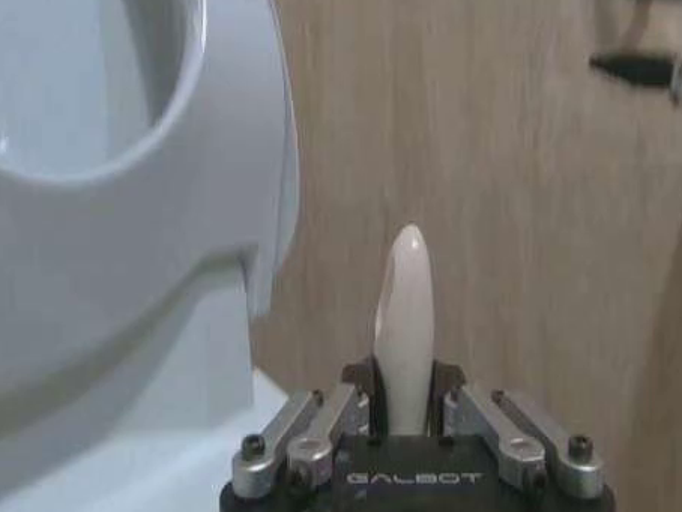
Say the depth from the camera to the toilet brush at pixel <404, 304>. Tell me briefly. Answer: 19.3 cm from the camera.
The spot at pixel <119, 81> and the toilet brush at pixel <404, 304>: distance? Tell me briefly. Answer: Just about 20.6 cm.
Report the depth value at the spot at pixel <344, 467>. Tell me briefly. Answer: Close to 12.3 cm.
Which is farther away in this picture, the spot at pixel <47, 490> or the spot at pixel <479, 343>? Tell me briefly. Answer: Looks like the spot at pixel <479, 343>.
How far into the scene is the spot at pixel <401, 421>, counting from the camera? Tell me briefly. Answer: 18.1 cm or so.
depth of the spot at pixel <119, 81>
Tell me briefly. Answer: Estimated at 29.4 cm.
